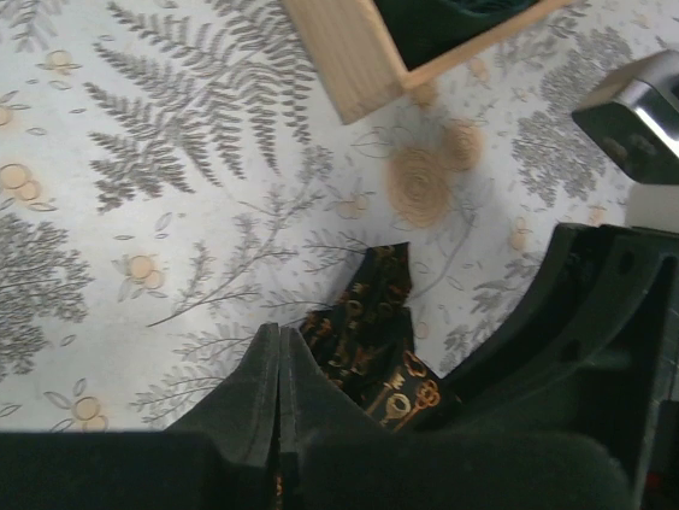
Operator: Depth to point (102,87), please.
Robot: Along the camera's viewing axis, point (102,87) is 8.3 inches out.
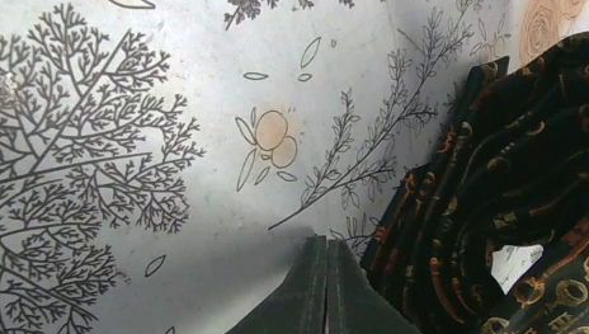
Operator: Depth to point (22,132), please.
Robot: Along the camera's viewing axis, point (22,132) is 3.7 inches out.
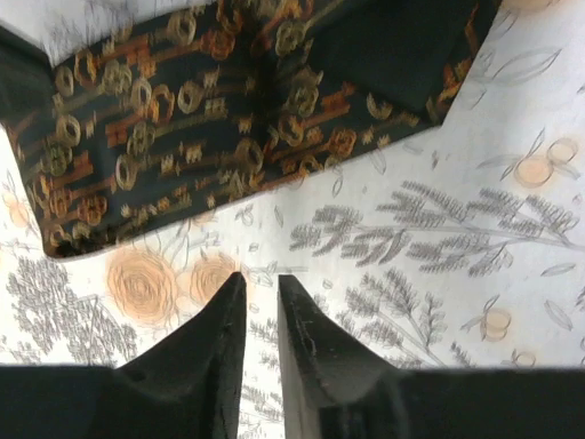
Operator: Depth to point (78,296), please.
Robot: Along the camera's viewing axis, point (78,296) is 10.0 inches out.
